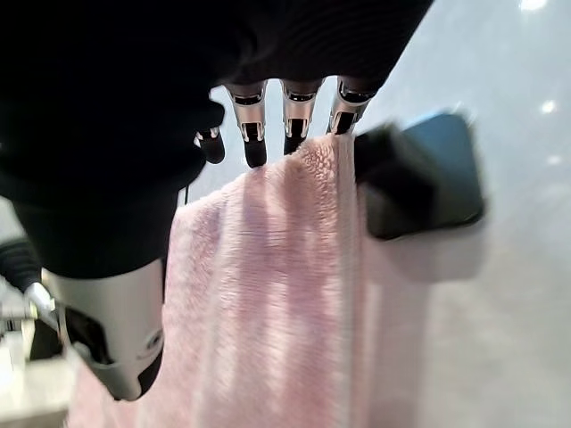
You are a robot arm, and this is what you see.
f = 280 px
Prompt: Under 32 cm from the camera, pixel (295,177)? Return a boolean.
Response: true

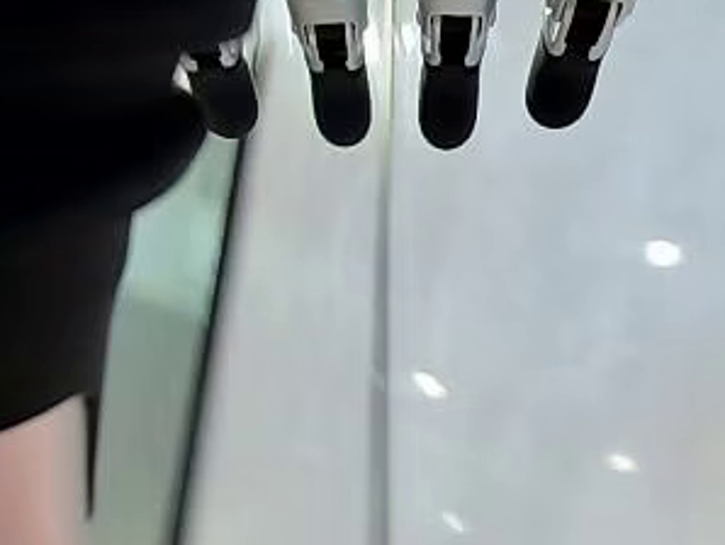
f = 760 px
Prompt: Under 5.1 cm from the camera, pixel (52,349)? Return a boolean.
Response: false

